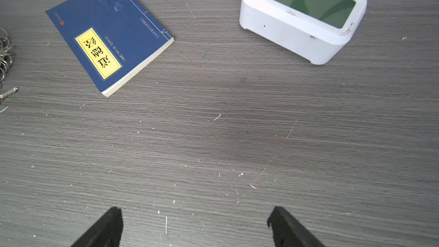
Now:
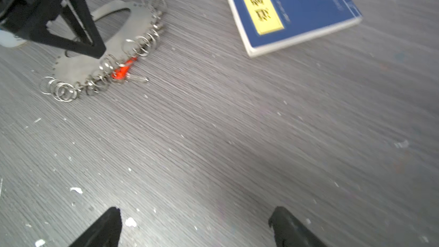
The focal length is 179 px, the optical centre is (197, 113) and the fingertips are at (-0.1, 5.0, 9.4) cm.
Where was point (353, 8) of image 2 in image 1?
[166, 34]
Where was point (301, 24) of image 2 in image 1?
[133, 59]
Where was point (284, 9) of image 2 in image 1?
[119, 51]
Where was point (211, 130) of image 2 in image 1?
[92, 169]
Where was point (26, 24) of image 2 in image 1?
out of view
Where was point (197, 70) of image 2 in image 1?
[71, 124]
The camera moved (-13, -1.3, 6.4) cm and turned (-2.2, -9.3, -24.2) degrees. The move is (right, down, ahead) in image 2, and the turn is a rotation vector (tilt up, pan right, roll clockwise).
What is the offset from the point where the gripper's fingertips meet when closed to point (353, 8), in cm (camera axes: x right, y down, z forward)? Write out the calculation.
Match in image 1: (166, 34)
Lens distortion: small
With the camera's turn undone = (166, 34) rotated by (2.2, 9.3, 24.2) degrees = (231, 26)
Shift in x = 231 − 353 = -122 px
Pixels from centre = 231 − 197 = 34 px
Depth = (focal length × move right − pixels from centre × move ahead) / shift = (179 × (-13) − 34 × 6.4) / (-122) = (-2327 − 217.6) / (-122) = -2544.6 / (-122) = 20.9 cm
Right of the camera ≈ 18.3 cm
Down from the camera ≈ -11.5 cm
From the fingertips = (right, down, depth) − fingertips = (18.3, -11.5, 20.9) − (-0.1, 5.0, 9.4) = (18.4, -16.5, 11.5) cm
Is that point where the fingertips would close? no
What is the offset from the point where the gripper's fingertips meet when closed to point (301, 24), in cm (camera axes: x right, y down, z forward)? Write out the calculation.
Match in image 1: (133, 59)
Lens distortion: small
With the camera's turn undone = (133, 59) rotated by (2.2, 9.3, 24.2) degrees = (191, 38)
Shift in x = 191 − 301 = -110 px
Pixels from centre = 191 − 197 = -6 px
Depth = (focal length × move right − pixels from centre × move ahead) / shift = (179 × (-13) − (-6) × 6.4) / (-110) = (-2327 − (-38.4)) / (-110) = -2288.6 / (-110) = 20.8 cm
Right of the camera ≈ 12.1 cm
Down from the camera ≈ -9.8 cm
From the fingertips = (right, down, depth) − fingertips = (12.1, -9.8, 20.8) − (-0.1, 5.0, 9.4) = (12.2, -14.8, 11.4) cm
Is that point where the fingertips would close? no
